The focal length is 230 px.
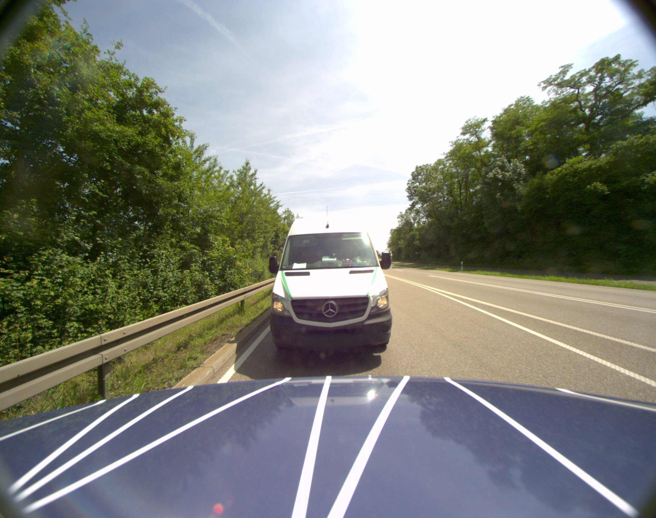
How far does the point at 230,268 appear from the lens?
381 inches

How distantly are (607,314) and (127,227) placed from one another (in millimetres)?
13294

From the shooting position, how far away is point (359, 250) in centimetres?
546

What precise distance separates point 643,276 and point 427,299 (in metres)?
16.2

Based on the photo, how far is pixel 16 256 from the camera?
3911mm

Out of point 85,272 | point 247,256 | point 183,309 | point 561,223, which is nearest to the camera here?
point 85,272

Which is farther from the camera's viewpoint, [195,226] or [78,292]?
[195,226]

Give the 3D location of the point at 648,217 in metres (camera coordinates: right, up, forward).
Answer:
(23.14, 3.16, 16.72)

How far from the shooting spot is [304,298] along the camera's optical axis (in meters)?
3.34

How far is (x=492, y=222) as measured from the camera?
2545 centimetres

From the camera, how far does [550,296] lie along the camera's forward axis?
8.66m

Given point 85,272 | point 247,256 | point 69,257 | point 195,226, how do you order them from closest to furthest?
point 69,257 → point 85,272 → point 195,226 → point 247,256

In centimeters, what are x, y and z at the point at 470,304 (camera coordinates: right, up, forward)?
(476, -144, 775)

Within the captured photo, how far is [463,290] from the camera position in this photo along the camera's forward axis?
35.2 ft

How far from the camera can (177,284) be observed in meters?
7.25

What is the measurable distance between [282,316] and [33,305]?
400 centimetres

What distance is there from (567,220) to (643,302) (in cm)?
1616

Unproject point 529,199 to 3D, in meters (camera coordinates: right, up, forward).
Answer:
(17.67, 5.45, 20.36)

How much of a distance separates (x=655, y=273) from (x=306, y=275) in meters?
21.9

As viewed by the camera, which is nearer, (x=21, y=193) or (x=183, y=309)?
(x=21, y=193)

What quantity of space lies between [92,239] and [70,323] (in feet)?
6.71

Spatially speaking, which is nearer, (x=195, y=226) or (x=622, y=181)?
(x=195, y=226)

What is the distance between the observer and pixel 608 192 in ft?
51.8
